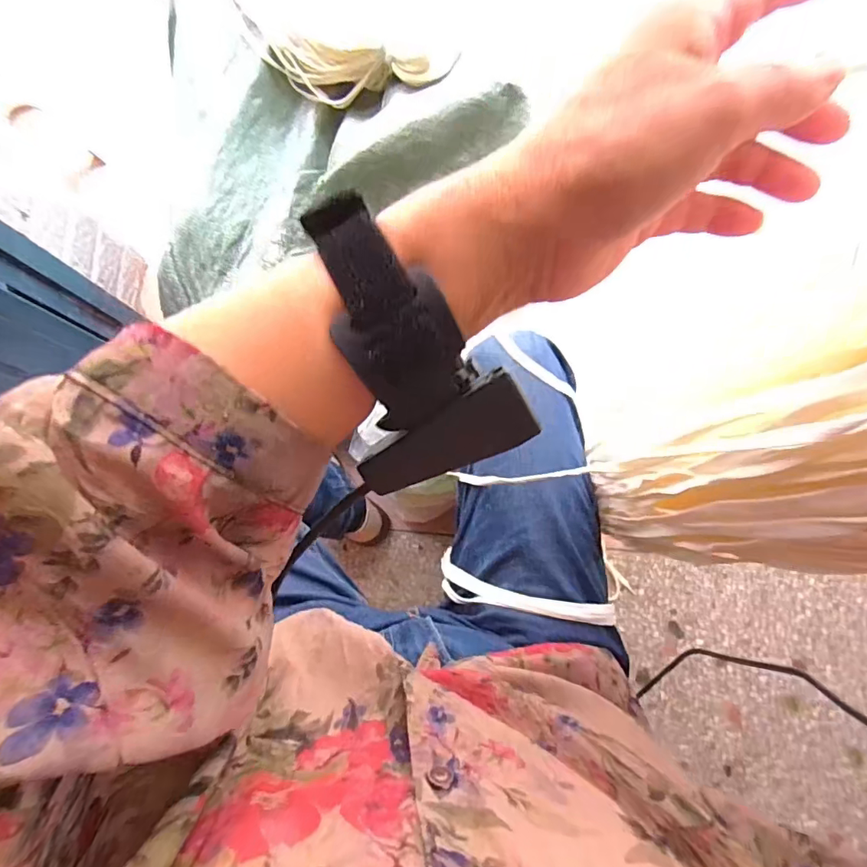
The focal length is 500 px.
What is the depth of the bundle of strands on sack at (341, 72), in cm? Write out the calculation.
Endpoints: (261, 52), (445, 76)
Real size ≈ 25.2 cm
Apparent size = √((445 - 261)² + (76 - 52)²) = 186 px
Depth = focal length × real size / apparent size = 500 × 25.2 / 186 = 67.7 cm
